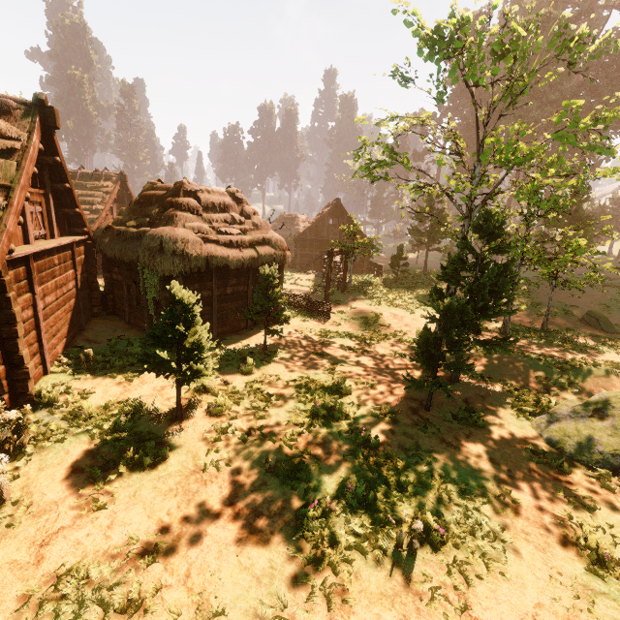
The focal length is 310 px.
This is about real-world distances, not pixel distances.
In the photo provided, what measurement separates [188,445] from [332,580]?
4.33 meters

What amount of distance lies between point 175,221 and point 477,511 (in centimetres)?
1260

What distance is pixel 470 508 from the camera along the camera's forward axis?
6.34 metres

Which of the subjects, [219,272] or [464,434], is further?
[219,272]

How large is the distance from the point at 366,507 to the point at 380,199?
71408mm

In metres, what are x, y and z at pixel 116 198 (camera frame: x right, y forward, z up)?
(-16.04, 25.73, 9.29)

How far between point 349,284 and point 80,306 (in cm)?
1800

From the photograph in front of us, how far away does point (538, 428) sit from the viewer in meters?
9.15

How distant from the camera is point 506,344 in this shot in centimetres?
1104

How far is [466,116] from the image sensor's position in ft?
162

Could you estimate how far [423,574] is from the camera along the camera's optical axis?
16.4 ft

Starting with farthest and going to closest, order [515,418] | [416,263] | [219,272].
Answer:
[416,263] → [219,272] → [515,418]

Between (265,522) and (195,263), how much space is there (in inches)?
354

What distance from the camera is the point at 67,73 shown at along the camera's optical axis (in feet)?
227

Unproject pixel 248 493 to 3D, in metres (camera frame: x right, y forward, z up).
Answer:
(-1.25, 6.32, -3.74)

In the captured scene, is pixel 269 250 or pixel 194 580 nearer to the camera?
pixel 194 580

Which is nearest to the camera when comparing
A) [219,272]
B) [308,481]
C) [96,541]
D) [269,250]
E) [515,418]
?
[96,541]

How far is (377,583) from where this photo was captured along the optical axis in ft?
15.9

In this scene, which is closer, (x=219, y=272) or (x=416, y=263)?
(x=219, y=272)

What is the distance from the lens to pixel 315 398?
32.7 ft

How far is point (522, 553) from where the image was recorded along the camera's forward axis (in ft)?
18.0

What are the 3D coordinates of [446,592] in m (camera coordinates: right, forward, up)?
(2.11, 4.80, -4.37)

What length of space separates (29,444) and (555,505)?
11.6m
